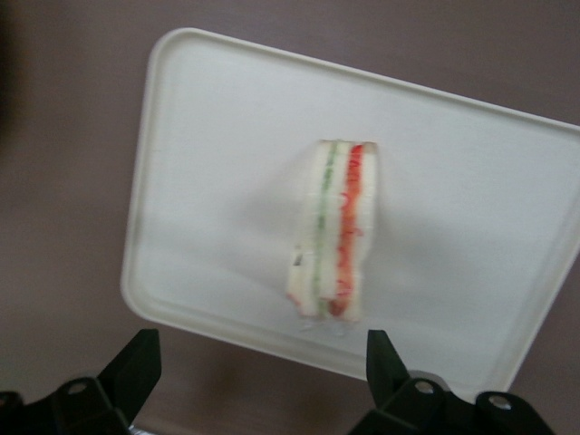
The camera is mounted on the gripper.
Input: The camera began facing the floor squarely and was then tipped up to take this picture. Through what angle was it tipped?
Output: 15 deg
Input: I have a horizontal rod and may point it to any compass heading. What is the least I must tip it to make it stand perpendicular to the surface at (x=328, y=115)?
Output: 90 deg
